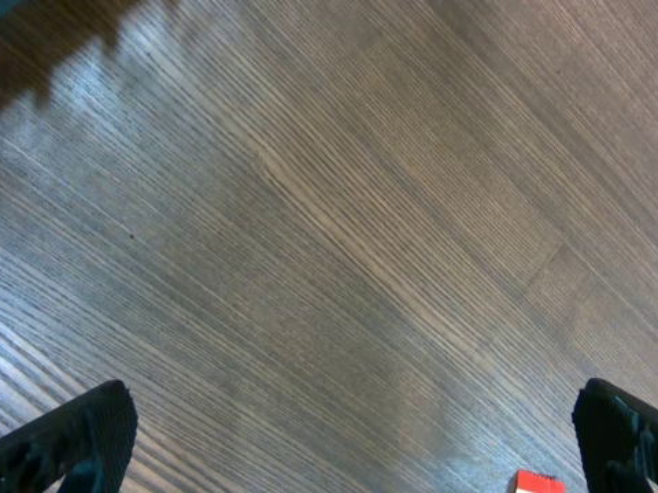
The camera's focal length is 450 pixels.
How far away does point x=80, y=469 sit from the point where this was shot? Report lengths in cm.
8.3

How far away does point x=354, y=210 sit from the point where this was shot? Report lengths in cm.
23.1

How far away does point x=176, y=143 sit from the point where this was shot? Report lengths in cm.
21.1

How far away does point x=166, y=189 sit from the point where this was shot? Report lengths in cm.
21.0

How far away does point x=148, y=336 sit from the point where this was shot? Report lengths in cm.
20.8

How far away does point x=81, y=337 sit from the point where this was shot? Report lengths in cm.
20.2

